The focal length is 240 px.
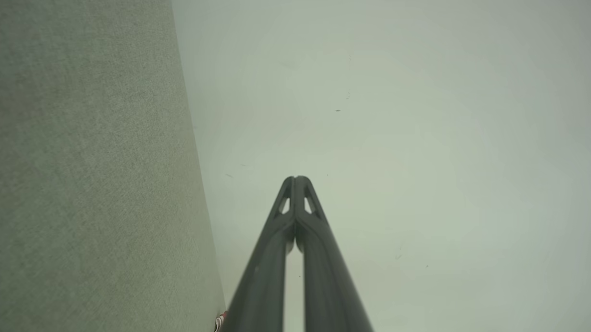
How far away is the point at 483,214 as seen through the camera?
591 millimetres

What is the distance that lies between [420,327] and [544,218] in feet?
1.944

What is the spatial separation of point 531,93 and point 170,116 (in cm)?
62.2

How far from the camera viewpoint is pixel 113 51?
0.533ft

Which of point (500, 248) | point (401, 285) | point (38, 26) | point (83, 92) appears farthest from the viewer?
point (401, 285)

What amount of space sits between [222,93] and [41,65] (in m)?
0.355

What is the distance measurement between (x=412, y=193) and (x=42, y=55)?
0.635 metres

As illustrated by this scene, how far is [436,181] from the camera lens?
21.63 inches

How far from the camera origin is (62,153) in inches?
5.11

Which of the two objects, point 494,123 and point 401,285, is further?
point 401,285

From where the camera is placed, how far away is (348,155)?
527 millimetres

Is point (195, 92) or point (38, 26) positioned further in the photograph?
point (195, 92)

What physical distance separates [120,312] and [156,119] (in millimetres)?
174

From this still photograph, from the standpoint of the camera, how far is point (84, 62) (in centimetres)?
13.9

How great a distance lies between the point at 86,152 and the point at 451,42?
1.710 ft

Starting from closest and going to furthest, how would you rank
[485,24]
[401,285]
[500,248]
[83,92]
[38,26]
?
[38,26]
[83,92]
[485,24]
[500,248]
[401,285]

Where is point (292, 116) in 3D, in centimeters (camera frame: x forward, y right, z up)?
(47.9, -0.6, 10.4)

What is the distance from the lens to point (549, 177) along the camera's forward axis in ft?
1.714

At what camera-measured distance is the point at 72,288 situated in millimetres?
143

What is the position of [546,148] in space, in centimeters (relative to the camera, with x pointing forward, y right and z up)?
(48.5, 53.9, 3.8)

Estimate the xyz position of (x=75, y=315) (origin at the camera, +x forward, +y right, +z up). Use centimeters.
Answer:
(14.6, -14.5, -10.0)

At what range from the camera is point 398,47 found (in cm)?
40.8
